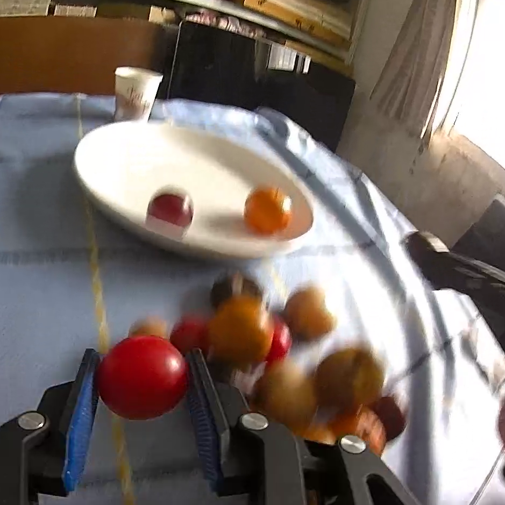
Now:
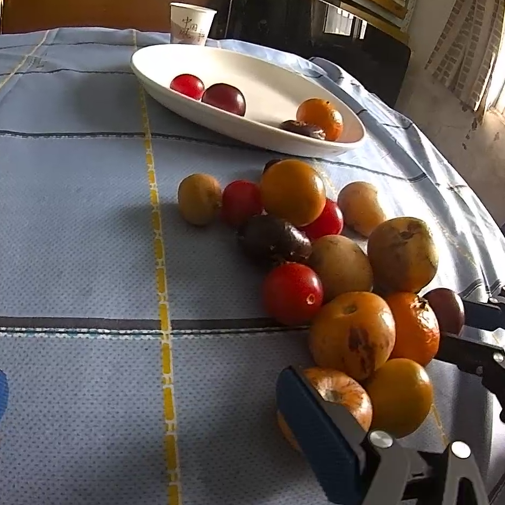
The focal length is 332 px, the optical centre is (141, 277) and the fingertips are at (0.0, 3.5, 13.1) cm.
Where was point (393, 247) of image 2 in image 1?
[337, 378]
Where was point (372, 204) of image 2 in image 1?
[320, 310]
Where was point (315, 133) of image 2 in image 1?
[264, 237]
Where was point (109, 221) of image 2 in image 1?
[62, 372]
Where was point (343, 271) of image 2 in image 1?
[290, 410]
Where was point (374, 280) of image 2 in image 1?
[319, 401]
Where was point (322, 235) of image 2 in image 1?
[270, 362]
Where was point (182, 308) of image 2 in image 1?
[140, 455]
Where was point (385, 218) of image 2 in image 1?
[334, 324]
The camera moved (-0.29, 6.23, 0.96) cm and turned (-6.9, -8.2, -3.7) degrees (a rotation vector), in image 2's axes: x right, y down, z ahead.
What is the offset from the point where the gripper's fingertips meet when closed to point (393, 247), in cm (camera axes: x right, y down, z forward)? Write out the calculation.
Match in image 1: (337, 378)
Lens distortion: too large to triangulate
Estimated depth ≈ 13.9 cm
Right of the camera ≈ 13.5 cm
Down from the camera ≈ -1.6 cm
Offset = (right, down, depth) − fingertips = (13.5, -1.6, 13.9) − (0.0, 3.5, 13.1) = (13.5, -5.1, 0.8) cm
Between the fingers? no
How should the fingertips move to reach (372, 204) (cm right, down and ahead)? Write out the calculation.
Match in image 1: (320, 310)
Lens distortion: too large to triangulate
Estimated depth ≈ 19.3 cm
Right of the camera ≈ 16.7 cm
Down from the camera ≈ -5.3 cm
Offset = (right, down, depth) − fingertips = (16.7, -5.3, 19.3) − (0.0, 3.5, 13.1) = (16.7, -8.8, 6.2) cm
Between the fingers? no
